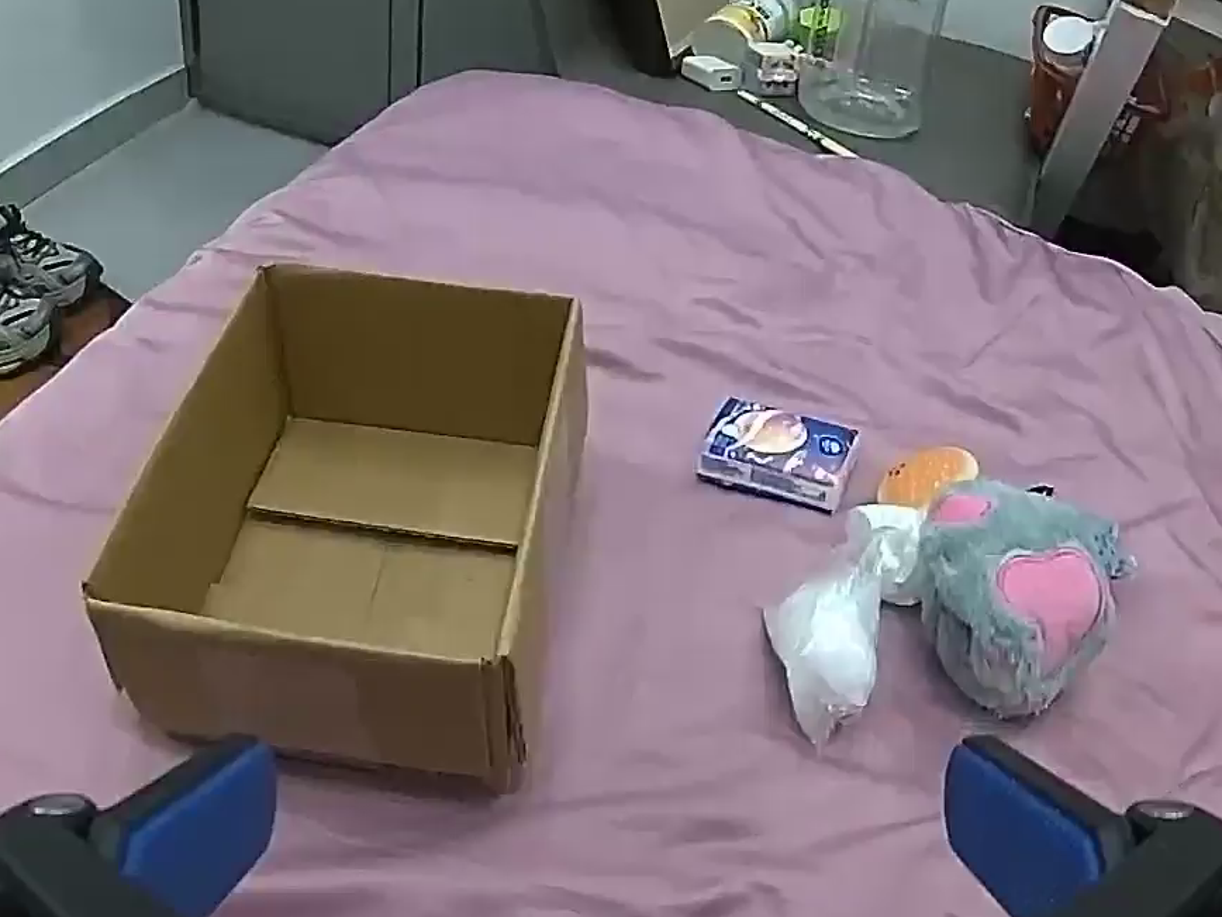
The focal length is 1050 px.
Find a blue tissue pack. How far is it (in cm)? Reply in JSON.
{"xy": [762, 448], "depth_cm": 49.8}
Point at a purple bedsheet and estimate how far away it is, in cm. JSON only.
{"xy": [676, 868], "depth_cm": 35.8}
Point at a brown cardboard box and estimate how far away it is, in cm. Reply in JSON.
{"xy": [331, 550], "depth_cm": 45.1}
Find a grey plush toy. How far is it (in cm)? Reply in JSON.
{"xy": [1012, 575], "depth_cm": 37.6}
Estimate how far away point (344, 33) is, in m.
1.439
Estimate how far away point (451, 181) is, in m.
0.665
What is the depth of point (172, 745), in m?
0.381
